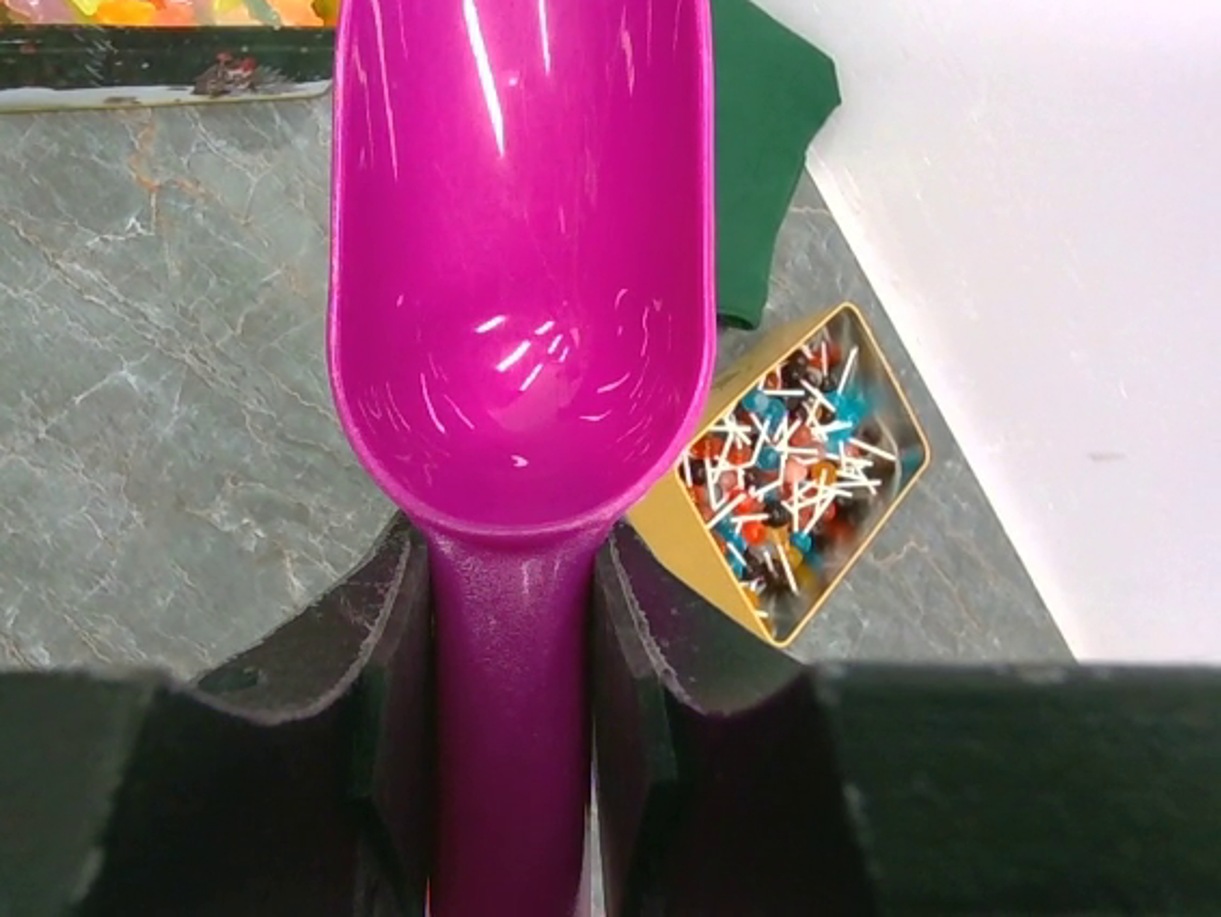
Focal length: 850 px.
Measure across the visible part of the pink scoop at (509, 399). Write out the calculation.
True size ≈ 5.4 cm
Edge pixels: (337, 399), (702, 399)
Apparent size = 702 − 337 = 365 px
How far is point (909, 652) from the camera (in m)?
0.548
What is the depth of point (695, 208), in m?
0.128
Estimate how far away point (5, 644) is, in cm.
28.6
